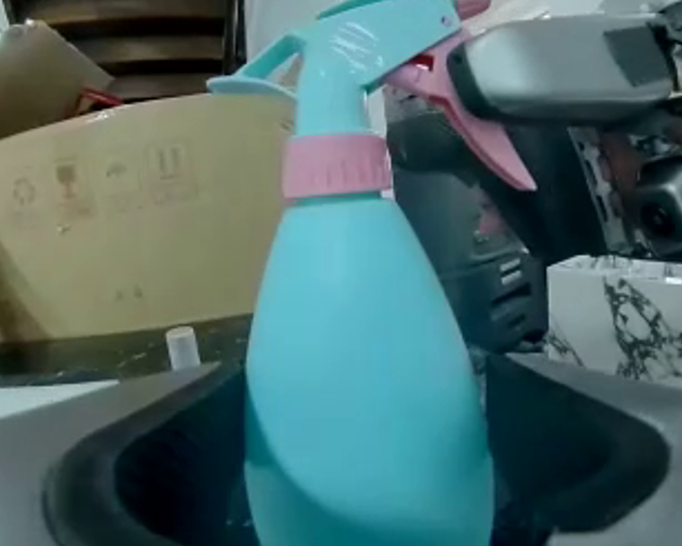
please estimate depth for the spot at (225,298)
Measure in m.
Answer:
0.411
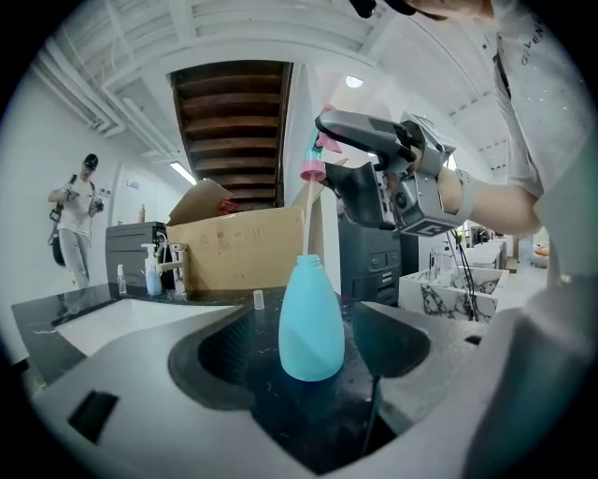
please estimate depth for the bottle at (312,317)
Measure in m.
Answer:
0.124
